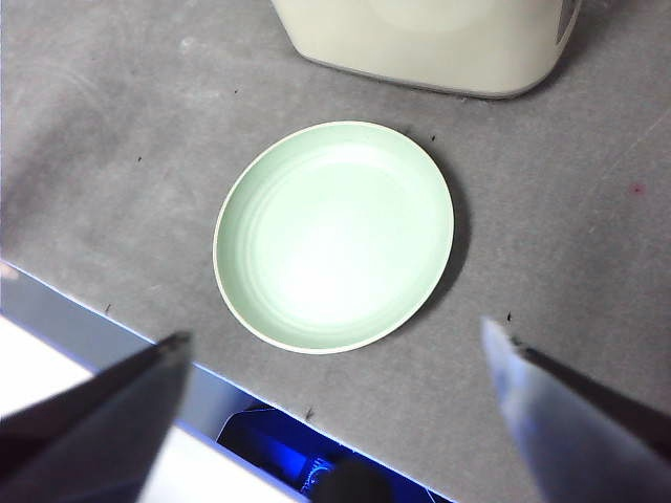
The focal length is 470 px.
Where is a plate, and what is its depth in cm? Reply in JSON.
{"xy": [333, 231], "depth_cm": 39.5}
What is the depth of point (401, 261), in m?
0.371
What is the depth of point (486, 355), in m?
0.334
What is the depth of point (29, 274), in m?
0.469
